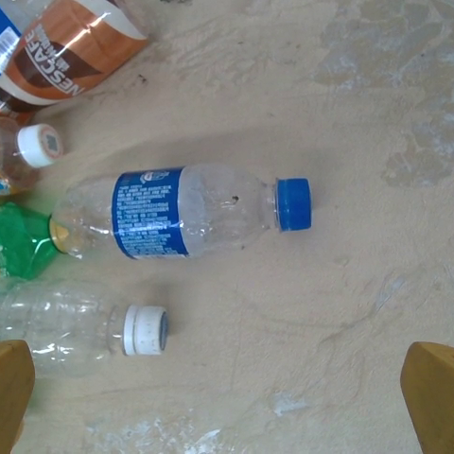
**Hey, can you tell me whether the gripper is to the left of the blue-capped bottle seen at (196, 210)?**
No.

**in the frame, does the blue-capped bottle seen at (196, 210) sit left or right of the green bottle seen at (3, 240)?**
Right.

